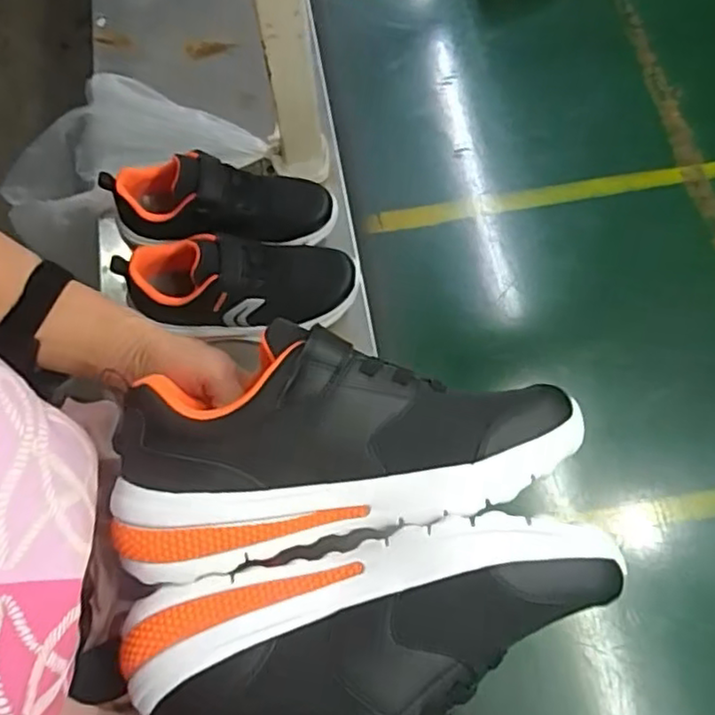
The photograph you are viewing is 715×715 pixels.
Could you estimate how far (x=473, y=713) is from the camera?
23.54 inches

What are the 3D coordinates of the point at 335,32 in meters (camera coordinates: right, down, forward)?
(-0.028, -0.424, 0.858)

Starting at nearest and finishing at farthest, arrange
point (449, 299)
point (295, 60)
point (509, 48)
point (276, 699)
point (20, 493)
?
point (20, 493), point (276, 699), point (295, 60), point (449, 299), point (509, 48)

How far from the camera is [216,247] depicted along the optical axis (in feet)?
1.94

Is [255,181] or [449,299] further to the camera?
[449,299]

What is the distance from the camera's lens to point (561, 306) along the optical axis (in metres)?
0.71

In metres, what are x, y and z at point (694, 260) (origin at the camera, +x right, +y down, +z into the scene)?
(0.368, -0.106, 0.720)

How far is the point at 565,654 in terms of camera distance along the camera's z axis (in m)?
0.58

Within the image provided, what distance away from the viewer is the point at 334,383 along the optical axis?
35.4cm

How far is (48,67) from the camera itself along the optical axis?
5.464 feet

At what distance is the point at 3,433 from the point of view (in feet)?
0.95

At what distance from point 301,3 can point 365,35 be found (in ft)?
1.21

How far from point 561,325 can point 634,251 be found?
12.5 cm

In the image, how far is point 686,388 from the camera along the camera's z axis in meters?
0.67

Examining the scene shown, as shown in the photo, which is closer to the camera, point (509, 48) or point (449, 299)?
point (449, 299)

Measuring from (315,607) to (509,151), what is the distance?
1.972 feet

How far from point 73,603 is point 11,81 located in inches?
69.86

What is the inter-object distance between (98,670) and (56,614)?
10.0 centimetres

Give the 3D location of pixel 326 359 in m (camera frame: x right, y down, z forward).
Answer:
(-0.017, 0.001, 0.357)

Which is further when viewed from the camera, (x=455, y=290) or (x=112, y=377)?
(x=455, y=290)

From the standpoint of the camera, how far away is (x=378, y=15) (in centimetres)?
85.2

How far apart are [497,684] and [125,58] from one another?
79.8cm

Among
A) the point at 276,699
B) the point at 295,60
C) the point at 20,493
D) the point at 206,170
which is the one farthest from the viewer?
the point at 206,170
